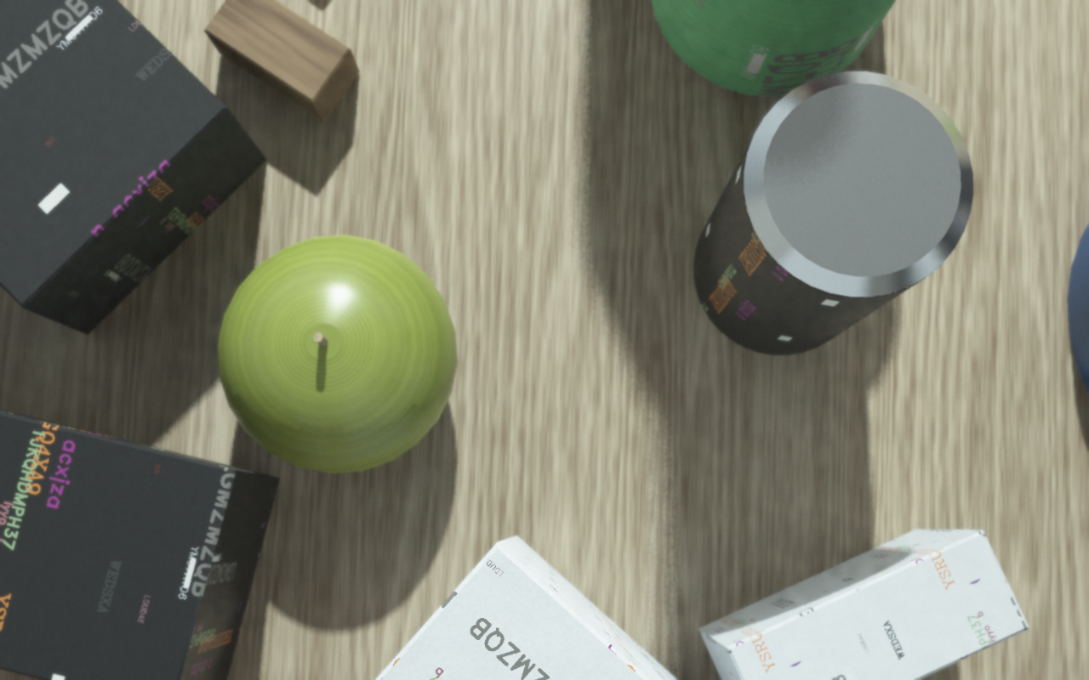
<question>How much more distant from the viewpoint is the box at [875, 614] than the point at [539, 651]? Use a full sentence.</question>
<answer>The box at [875, 614] is more remote from the camera than the point at [539, 651] by 4.8 inches.</answer>
<question>Along the viewing direction, how far away is the block at [284, 53]? Use a full sentence.</question>
<answer>The z-distance from the camera to the block at [284, 53] is 18.8 inches.</answer>
<question>Depth of the can at [832, 212] from the viewer? Use a full sentence.</question>
<answer>The can at [832, 212] appears at a camera distance of 14.2 inches.</answer>
<question>From the camera's point of view, which is nearer: the point at [780, 117] or the point at [371, 259]? Use a full sentence.</question>
<answer>The nearer to the camera, of the point at [780, 117] and the point at [371, 259], is the point at [780, 117].</answer>
